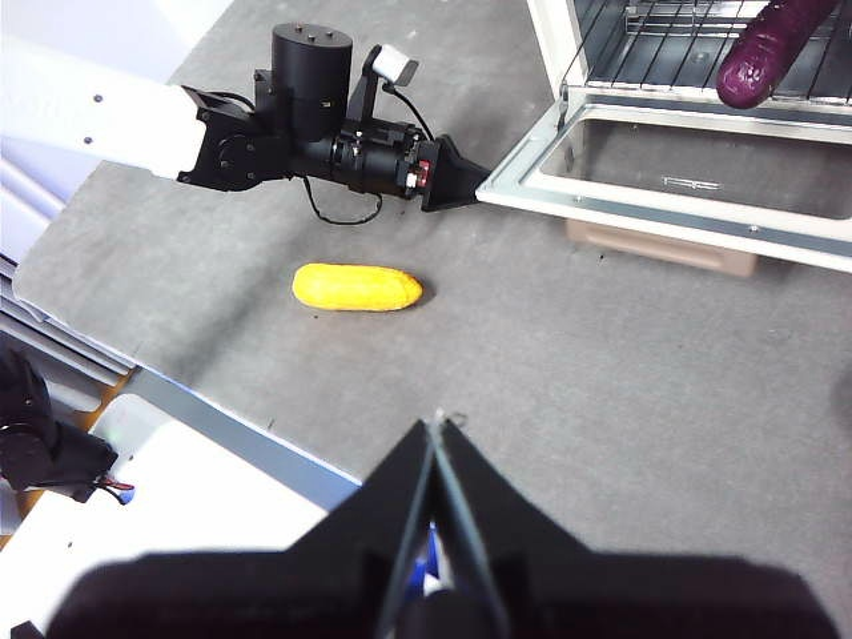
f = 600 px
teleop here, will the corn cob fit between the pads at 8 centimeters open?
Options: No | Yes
Yes
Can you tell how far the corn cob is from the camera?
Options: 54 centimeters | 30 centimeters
54 centimeters
